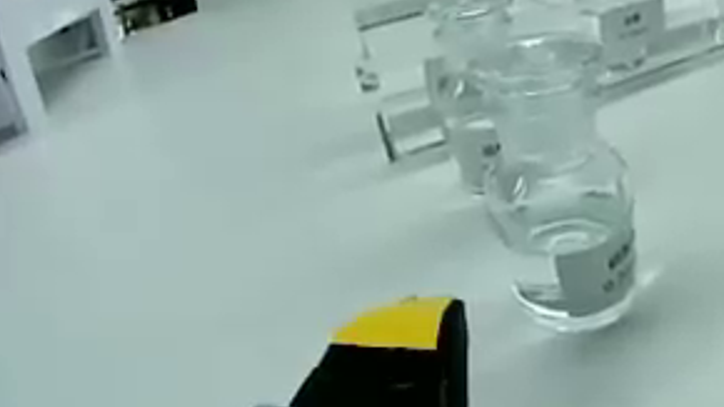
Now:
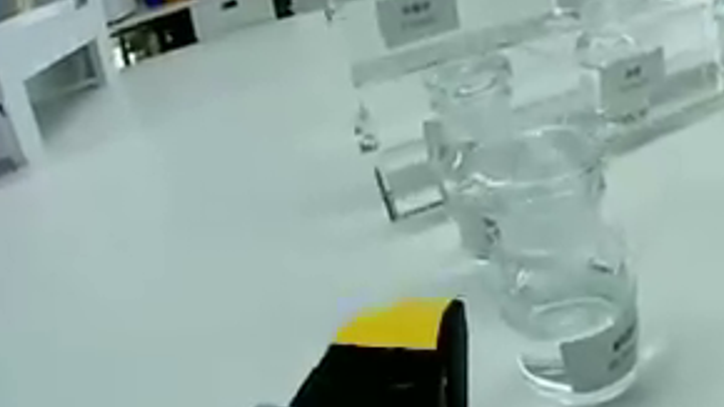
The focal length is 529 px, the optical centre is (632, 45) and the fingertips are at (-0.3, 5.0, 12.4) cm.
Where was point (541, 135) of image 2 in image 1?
[539, 43]
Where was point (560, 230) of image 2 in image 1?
[556, 134]
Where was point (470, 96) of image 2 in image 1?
[471, 19]
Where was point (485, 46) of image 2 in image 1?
out of view
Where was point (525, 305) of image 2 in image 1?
[522, 227]
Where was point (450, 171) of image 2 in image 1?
[451, 103]
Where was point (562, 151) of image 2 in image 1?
[560, 53]
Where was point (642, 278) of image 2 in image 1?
[639, 202]
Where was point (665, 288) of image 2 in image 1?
[662, 222]
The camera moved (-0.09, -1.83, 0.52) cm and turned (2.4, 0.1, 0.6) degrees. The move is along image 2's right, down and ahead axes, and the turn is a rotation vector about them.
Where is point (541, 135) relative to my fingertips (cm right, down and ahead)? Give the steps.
Same point in image 1: (539, 43)
Lens distortion: small
With the camera's turn undone = (539, 43) rotated by (-2.4, -0.1, -0.6) degrees = (538, 66)
Parallax in y = 66 - 135 = -69 px
Pixels from centre = 66 - 45 = 21 px
Depth = (focal length * move down - pixels from centre * move ahead) / parallax = (529 * (-1.83) - 21 * 0.52) / (-69) = (-968.07 - 10.92) / (-69) = -978.99 / (-69) = 14.2 cm
Right of the camera = (x - centre x) * depth / focal length = (541 - 632) * 14.2 / 529 = -2.4 cm
Down from the camera = (y - centre y) * depth / focal length = (135 - 45) * 14.2 / 529 = 2.4 cm
From the fingertips = (right, down, depth) - fingertips = (-2.4, 2.4, 14.2) - (-0.3, 5.0, 12.4) = (-2.1, -2.6, 1.8) cm
If I closed now, would that point be between the fingertips? no
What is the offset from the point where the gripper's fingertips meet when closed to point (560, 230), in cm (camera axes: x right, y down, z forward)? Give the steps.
Same point in image 1: (556, 134)
Lens distortion: too large to triangulate
Depth: about 13.2 cm
Right of the camera: about -1.9 cm
Down from the camera: about 4.9 cm
From the fingertips = (right, down, depth) - fingertips = (-1.9, 4.9, 13.2) - (-0.3, 5.0, 12.4) = (-1.6, -0.1, 0.8) cm
If I closed now, would that point be between the fingertips? maybe
